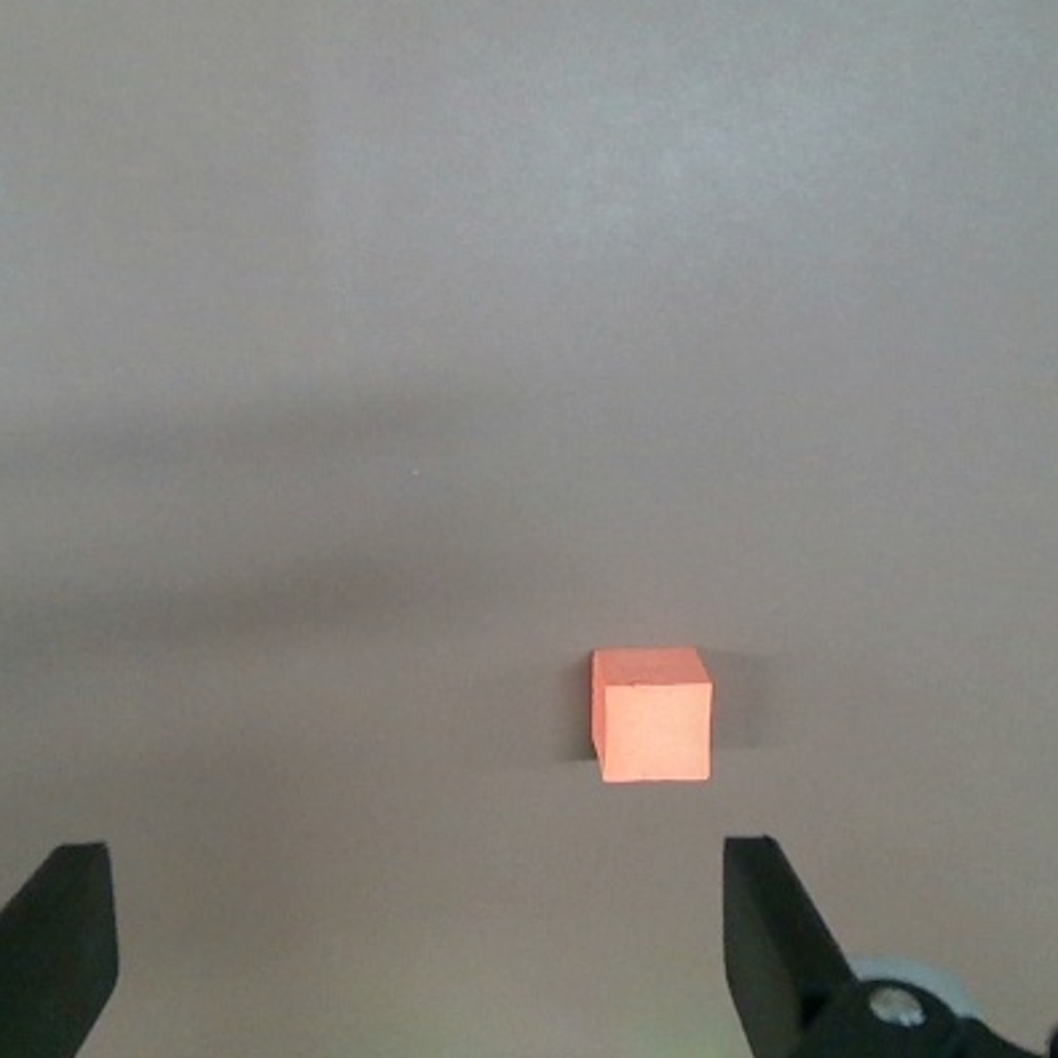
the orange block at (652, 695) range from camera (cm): 59.4
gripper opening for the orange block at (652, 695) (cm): 6.6
